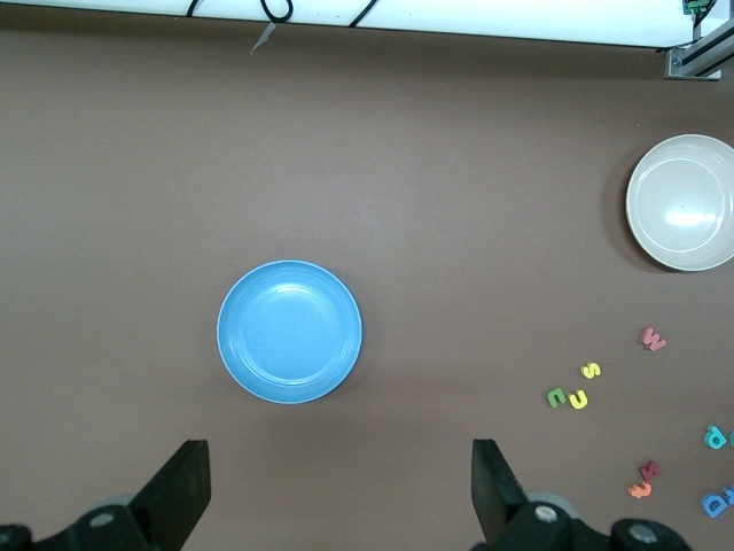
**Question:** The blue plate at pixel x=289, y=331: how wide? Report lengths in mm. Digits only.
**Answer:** 200

